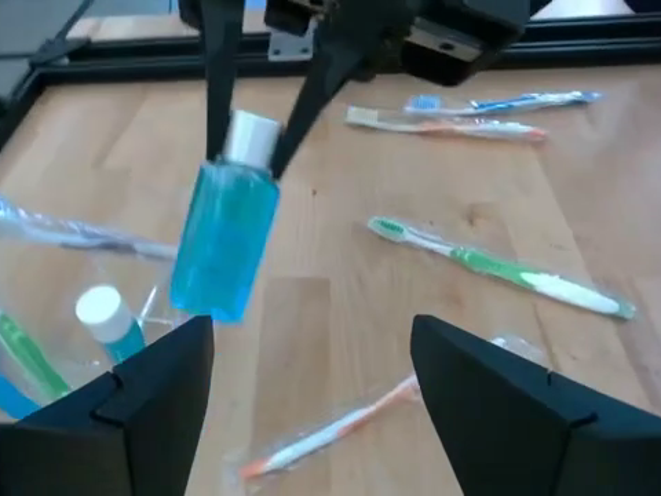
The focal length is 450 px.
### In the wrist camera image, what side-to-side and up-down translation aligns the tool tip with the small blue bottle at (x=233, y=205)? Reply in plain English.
Lining up the fingers on the small blue bottle at (x=233, y=205) means moving them 2.5 centimetres to the left and 1.2 centimetres up.

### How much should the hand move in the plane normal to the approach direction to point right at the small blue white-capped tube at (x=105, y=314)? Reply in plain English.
The alignment correction needed for the small blue white-capped tube at (x=105, y=314) in the gripper's own frame is 9.0 centimetres to the left and 4.6 centimetres down.

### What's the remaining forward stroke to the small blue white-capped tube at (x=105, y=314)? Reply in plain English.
Along the gripper's pointing direction, the small blue white-capped tube at (x=105, y=314) lies ahead of the fingertips by 9.5 centimetres.

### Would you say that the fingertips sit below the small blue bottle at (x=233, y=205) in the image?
Yes.

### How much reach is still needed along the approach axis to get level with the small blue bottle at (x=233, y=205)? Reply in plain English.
The small blue bottle at (x=233, y=205) lies ahead of the gripper tips, along the gripper axis, by 7.8 centimetres.

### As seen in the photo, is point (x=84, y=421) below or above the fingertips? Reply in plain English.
Point (x=84, y=421) appears below the fingertips in the photo.

